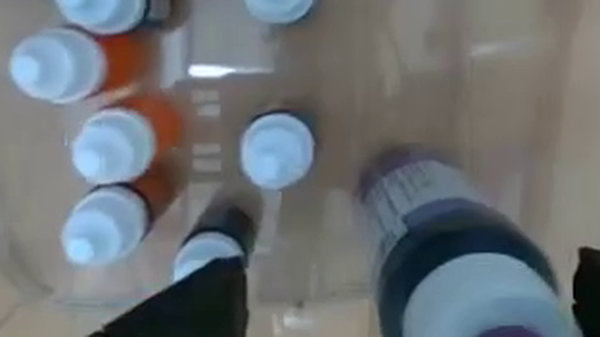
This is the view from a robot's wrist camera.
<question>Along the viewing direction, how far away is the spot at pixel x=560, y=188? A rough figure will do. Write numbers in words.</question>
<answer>one hundred eighty-two millimetres</answer>
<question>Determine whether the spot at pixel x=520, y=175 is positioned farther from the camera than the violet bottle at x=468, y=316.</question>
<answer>yes</answer>
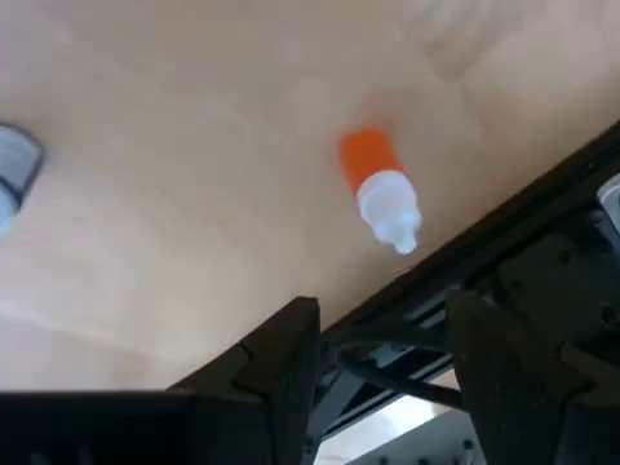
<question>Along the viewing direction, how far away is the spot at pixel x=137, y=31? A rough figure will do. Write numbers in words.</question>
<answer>one hundred fourteen millimetres</answer>
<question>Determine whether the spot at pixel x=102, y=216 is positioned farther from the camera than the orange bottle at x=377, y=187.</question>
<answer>yes</answer>
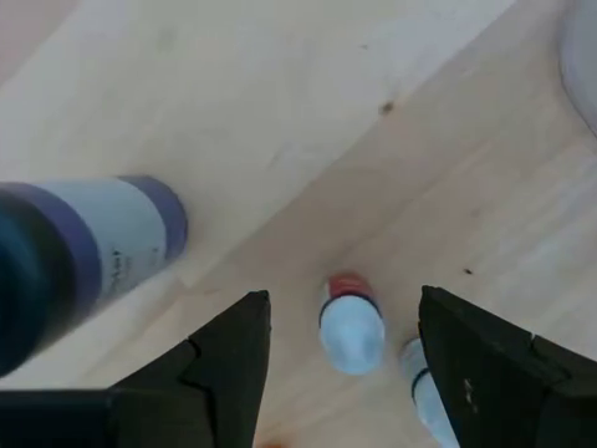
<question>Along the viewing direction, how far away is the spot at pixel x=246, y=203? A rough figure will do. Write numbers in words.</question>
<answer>one hundred thirty-eight millimetres</answer>
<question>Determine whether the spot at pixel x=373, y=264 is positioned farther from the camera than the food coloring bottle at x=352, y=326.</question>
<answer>yes</answer>
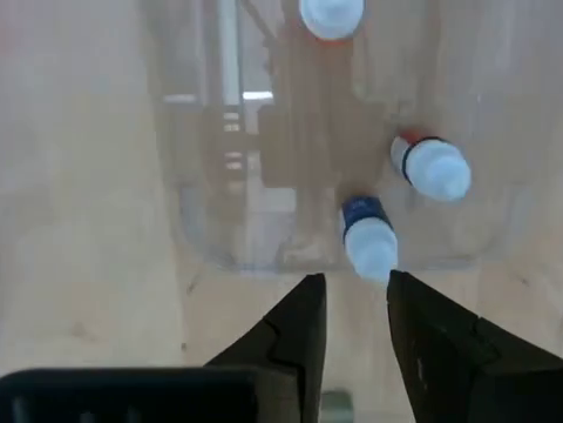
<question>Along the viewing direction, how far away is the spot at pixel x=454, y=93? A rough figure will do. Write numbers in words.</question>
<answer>one hundred thirty-six millimetres</answer>
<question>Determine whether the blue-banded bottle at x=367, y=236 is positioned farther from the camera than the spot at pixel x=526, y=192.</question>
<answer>no</answer>
